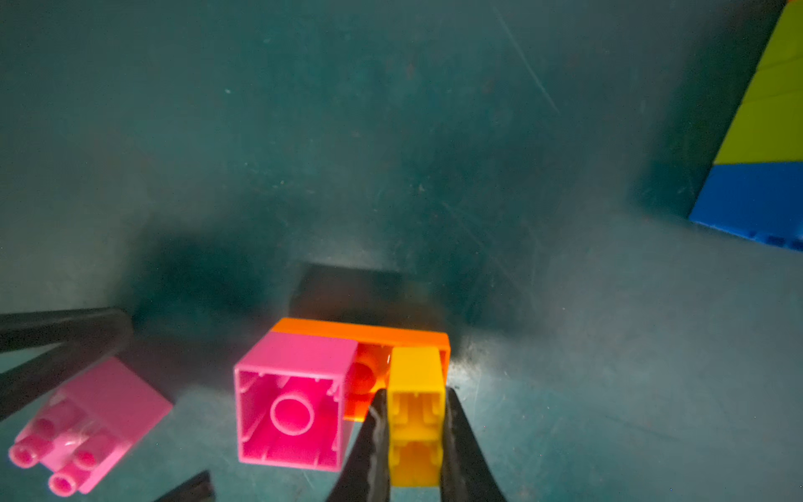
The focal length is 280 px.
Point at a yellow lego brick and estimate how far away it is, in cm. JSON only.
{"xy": [416, 388], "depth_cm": 7.3}
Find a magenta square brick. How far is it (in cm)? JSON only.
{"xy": [294, 431], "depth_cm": 8.3}
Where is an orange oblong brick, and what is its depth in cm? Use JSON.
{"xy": [377, 339], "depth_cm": 9.7}
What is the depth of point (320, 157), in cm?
10.2
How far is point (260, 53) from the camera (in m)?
0.096
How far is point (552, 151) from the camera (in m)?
0.099
